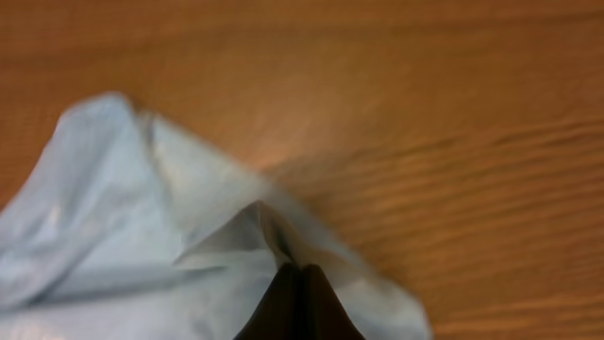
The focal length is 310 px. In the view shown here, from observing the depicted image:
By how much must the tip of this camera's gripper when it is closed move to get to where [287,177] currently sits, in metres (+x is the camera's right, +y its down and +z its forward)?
(-0.008, -0.029, 0.116)

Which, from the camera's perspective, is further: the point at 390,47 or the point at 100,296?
the point at 390,47

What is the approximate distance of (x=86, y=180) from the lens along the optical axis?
20.5 cm

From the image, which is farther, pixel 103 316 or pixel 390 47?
pixel 390 47

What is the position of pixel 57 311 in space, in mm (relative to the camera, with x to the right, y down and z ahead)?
(-155, 91, 194)

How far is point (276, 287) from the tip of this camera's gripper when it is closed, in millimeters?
21

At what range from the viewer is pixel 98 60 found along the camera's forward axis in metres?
0.214

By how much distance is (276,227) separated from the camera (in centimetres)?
20.5

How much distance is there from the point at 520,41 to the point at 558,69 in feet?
0.115

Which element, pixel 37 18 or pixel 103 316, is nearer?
pixel 103 316

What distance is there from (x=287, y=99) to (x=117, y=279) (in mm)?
164

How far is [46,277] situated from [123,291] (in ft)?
0.162

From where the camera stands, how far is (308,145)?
214 mm

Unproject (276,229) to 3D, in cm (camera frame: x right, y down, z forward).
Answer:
(-1.6, 4.1, 20.5)

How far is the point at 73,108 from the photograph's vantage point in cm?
21.0

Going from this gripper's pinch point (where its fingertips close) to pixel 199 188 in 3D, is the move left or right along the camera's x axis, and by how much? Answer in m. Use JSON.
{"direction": "left", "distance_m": 0.067}

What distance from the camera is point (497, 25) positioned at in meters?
0.230

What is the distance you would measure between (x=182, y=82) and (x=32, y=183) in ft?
0.395

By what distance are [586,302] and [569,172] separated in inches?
3.54

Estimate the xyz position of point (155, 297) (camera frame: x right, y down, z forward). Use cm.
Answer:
(-9.4, 8.3, 19.8)

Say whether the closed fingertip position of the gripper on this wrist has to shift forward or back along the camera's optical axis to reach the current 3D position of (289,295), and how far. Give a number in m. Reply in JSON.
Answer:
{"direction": "back", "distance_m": 0.023}

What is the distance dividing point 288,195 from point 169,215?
0.081 metres

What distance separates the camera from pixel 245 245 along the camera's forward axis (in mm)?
203

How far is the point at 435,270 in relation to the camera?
0.680ft

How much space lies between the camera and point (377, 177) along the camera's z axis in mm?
213
